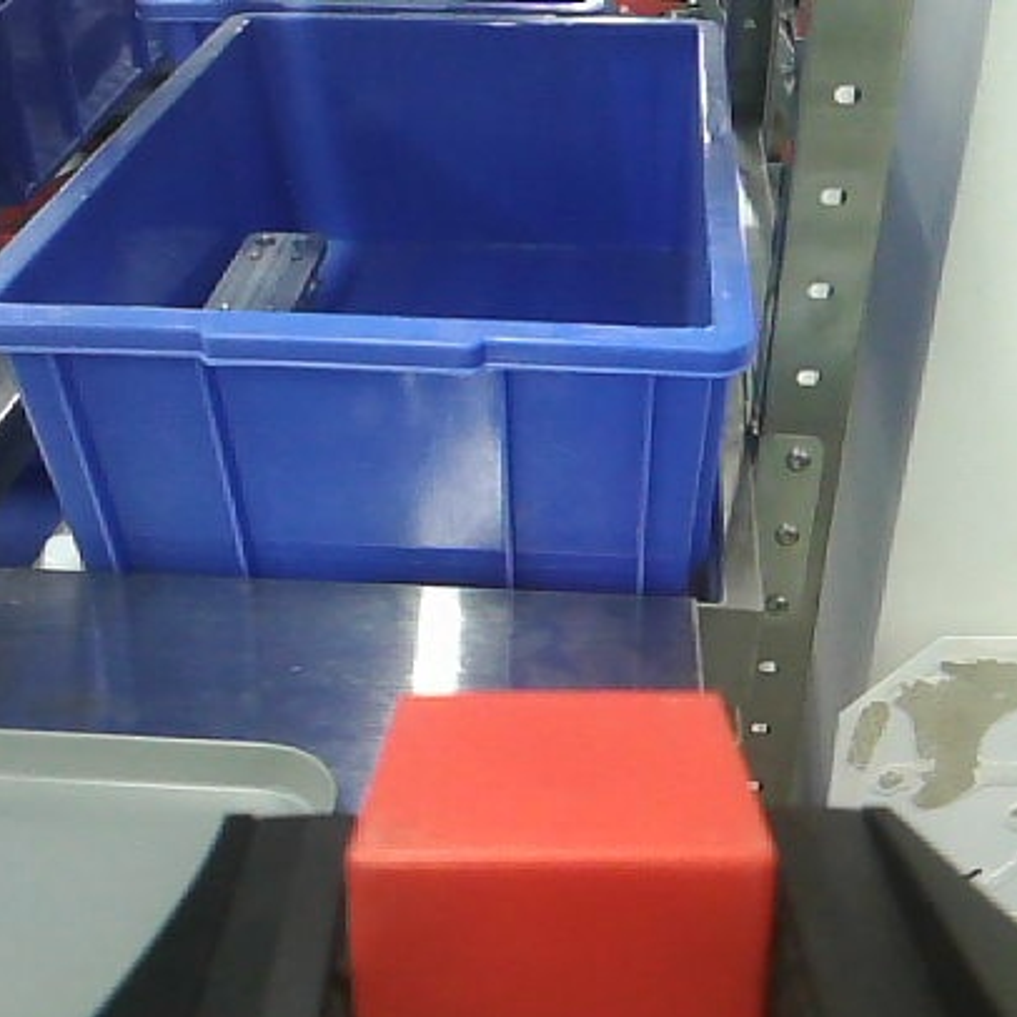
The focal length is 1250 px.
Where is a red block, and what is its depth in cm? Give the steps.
Pixel: (564, 850)
Edge pixels: (351, 946), (767, 946)
Apparent size = 767 - 351 = 416 px
True size ≈ 3.1 cm
Depth = focal length × true size / apparent size = 1250 × 3.1 / 416 = 9.3 cm
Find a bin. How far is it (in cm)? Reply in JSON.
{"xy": [487, 402], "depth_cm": 55.0}
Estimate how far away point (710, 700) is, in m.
0.118
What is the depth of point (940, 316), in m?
0.746
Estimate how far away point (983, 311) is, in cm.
74.3
